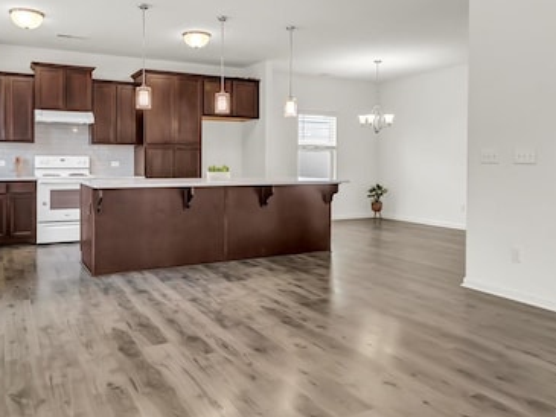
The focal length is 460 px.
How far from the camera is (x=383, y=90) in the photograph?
966 centimetres

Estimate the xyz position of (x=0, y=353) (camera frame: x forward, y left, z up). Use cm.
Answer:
(267, 166, -87)

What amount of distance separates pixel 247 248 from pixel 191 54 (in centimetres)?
337

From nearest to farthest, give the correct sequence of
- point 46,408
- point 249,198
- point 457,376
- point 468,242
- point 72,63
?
point 46,408 < point 457,376 < point 468,242 < point 249,198 < point 72,63

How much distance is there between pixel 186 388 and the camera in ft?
7.81

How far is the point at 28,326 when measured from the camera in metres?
3.12

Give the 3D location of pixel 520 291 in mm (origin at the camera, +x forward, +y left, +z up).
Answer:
(4156, -1970, -667)

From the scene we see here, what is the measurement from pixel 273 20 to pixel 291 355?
4002 millimetres

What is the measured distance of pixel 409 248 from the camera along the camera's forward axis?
6.38m

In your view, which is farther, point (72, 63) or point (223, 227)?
point (72, 63)

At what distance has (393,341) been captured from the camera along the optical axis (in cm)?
313

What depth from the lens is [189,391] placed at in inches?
92.6

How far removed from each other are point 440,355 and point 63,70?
588cm

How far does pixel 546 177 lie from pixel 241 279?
273 centimetres

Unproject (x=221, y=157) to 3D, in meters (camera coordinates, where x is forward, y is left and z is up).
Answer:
(8.28, 1.04, 0.93)

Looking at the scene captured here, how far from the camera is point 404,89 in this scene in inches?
361

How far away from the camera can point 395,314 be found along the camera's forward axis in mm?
3672

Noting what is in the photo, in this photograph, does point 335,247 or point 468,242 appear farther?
point 335,247

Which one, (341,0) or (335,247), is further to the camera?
(335,247)

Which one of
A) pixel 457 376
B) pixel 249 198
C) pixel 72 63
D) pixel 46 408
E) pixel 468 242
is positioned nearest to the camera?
pixel 46 408

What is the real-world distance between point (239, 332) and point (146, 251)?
6.67ft

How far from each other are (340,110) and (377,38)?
2992mm

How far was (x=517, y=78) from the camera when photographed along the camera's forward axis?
406 cm
